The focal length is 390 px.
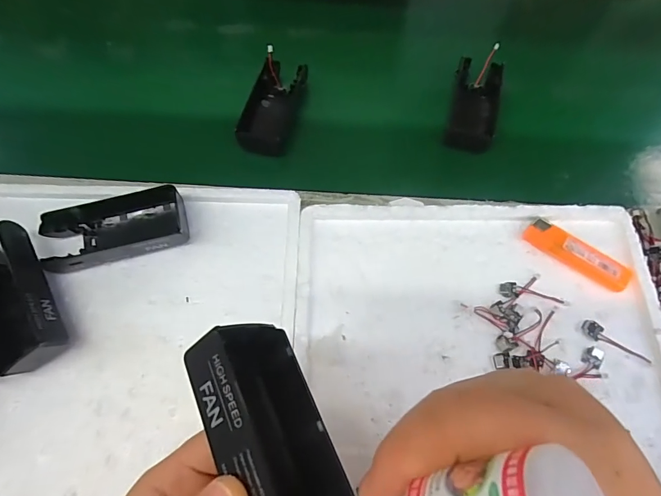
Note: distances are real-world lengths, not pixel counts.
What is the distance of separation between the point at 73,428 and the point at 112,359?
0.049 metres

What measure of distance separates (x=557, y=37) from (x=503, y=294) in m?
0.395

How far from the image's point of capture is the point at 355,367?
0.947 ft

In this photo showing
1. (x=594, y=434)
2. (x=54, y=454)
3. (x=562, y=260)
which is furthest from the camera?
(x=562, y=260)

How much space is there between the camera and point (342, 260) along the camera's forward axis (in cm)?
31.7

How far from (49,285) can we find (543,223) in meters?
0.387

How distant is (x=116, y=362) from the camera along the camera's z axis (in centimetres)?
28.6

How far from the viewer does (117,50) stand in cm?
48.5

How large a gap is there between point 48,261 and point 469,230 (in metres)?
0.335

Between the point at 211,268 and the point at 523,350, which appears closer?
the point at 523,350

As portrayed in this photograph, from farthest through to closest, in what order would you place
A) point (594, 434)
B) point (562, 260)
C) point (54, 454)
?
point (562, 260) → point (54, 454) → point (594, 434)

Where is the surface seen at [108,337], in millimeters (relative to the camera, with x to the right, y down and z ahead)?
(-164, 66, 291)

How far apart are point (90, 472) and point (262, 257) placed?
18.6 cm

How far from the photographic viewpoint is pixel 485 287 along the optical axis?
31.0 cm

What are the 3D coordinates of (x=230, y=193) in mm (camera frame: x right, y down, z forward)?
(-87, -47, 341)

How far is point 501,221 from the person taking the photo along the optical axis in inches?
12.84

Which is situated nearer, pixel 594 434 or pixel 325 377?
pixel 594 434

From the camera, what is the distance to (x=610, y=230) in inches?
12.53

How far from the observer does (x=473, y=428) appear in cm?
10.3

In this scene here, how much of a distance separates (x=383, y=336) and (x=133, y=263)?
0.205m

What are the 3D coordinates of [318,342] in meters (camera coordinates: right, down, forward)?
(-0.009, 0.070, 0.293)

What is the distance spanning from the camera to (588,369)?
0.932 ft

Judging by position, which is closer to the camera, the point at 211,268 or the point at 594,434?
the point at 594,434
